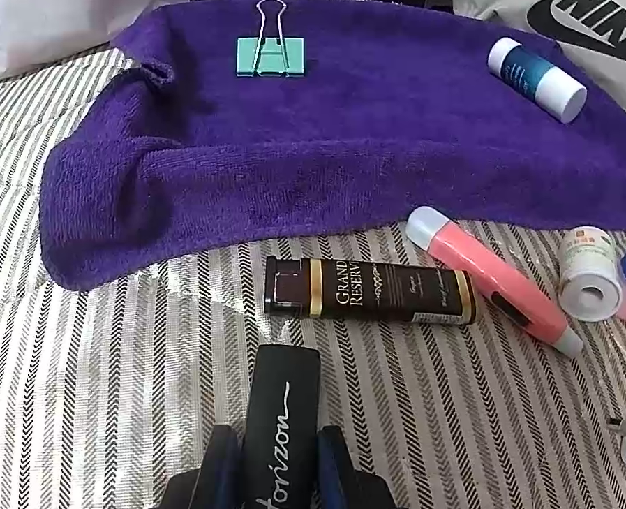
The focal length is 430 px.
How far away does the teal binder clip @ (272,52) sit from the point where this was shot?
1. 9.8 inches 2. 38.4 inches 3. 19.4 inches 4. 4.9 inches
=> 1.
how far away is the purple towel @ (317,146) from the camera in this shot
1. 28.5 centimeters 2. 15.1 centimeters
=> 2.
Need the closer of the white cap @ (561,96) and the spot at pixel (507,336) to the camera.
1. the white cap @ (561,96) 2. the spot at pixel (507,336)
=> 2.
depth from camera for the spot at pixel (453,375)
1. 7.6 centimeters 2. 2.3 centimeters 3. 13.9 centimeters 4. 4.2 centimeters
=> 3.
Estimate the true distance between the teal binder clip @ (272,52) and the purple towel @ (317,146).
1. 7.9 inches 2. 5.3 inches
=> 2.
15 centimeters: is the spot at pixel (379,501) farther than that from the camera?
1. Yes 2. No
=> 2.
